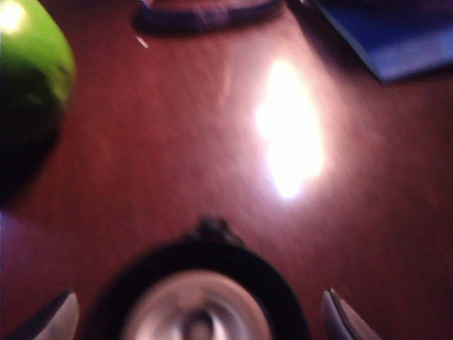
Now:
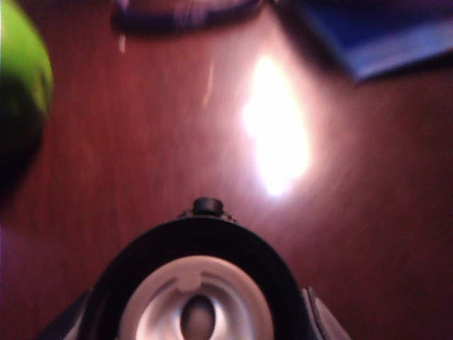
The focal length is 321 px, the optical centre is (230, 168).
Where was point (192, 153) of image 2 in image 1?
[209, 151]
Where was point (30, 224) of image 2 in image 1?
[45, 217]
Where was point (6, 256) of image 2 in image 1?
[20, 248]
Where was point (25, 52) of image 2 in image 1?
[47, 44]
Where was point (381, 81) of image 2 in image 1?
[406, 83]
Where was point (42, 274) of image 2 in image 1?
[54, 267]
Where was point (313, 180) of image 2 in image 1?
[333, 182]
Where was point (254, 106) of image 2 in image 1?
[273, 106]
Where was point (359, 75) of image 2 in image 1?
[384, 76]
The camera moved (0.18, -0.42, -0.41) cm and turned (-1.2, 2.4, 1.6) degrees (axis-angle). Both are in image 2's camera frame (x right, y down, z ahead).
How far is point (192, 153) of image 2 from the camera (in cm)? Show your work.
Same point in image 1: (209, 151)
Lens distortion: small
Without the rotation = (209, 151) rotated by (1.2, -2.4, -1.6) degrees = (195, 145)
Disparity in y = 145 - 153 = -8 px, too small to triangulate
Depth by eye: about 18.1 cm
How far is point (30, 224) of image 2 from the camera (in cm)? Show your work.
Same point in image 1: (45, 217)
Lens distortion: small
Without the rotation = (45, 217) rotated by (1.2, -2.4, -1.6) degrees = (29, 217)
Disparity in y = 217 - 224 = -7 px, too small to triangulate
Depth by eye: about 15.3 cm
